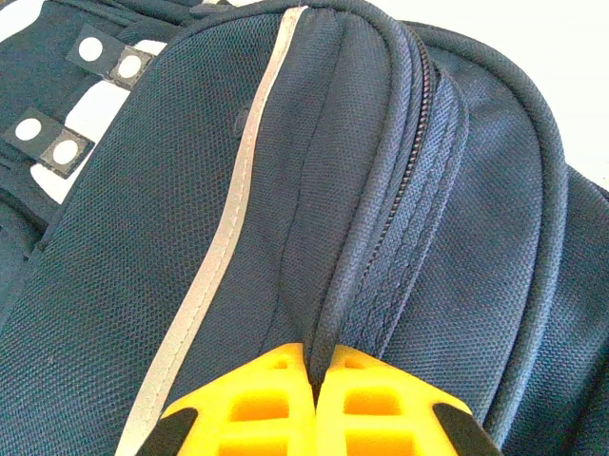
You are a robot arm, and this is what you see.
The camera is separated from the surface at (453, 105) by 9.5 centimeters.
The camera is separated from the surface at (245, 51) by 13.5 centimeters.
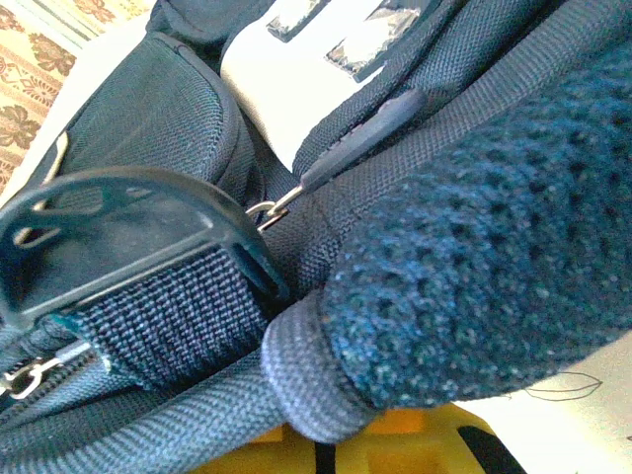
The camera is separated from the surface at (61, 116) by 52.2 centimeters.
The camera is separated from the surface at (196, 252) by 7.1 centimeters.
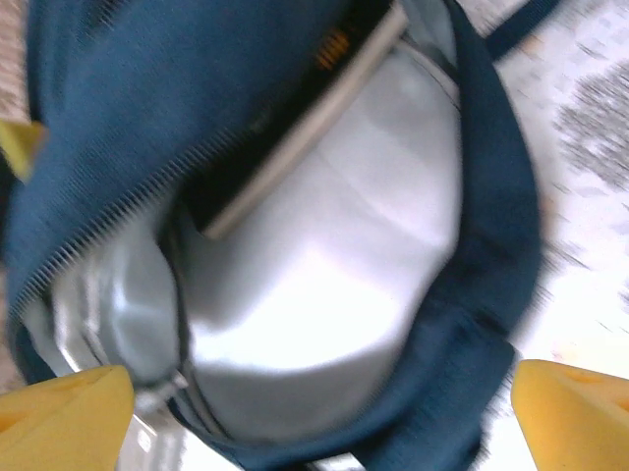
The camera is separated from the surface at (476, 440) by 18.9 centimeters.
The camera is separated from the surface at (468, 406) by 17.1 centimeters.
